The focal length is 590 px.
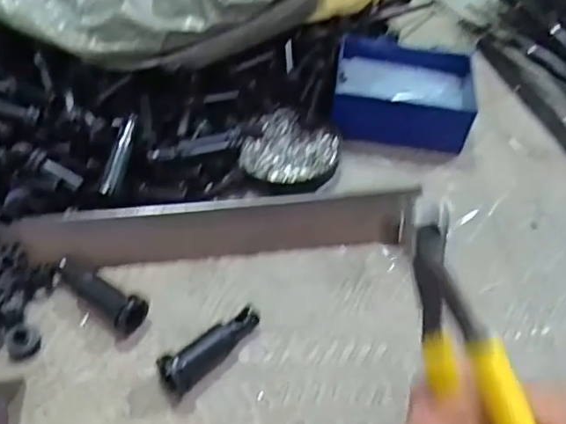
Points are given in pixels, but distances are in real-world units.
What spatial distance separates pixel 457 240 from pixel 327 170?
107 mm

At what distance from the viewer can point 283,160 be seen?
45.1 cm

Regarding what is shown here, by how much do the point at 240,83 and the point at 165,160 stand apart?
101 millimetres

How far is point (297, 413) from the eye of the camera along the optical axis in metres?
0.33

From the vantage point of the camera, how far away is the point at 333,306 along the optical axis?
14.69 inches

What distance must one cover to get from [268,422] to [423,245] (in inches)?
5.77

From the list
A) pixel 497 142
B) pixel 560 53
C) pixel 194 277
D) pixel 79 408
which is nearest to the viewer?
pixel 79 408

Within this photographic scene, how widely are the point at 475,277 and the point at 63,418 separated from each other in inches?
10.42

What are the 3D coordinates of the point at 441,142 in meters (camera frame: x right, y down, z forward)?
(0.128, -0.056, 0.480)

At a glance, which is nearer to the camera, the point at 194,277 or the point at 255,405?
the point at 255,405

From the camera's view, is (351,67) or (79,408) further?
(351,67)

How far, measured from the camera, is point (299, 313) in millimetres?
370

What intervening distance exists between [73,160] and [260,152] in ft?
0.45

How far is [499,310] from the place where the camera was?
14.86 inches

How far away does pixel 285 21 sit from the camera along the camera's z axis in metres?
0.46

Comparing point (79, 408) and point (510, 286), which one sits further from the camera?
point (510, 286)

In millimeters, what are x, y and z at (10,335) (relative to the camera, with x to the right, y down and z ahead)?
(-159, 72, 339)

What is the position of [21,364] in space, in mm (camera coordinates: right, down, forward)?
(-149, 87, 333)

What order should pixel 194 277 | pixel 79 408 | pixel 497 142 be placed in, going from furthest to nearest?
1. pixel 497 142
2. pixel 194 277
3. pixel 79 408

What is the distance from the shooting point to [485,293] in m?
0.38

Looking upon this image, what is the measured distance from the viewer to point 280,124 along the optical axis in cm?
47.3

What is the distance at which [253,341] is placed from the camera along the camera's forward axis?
35.5cm

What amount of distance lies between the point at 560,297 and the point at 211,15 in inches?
11.86
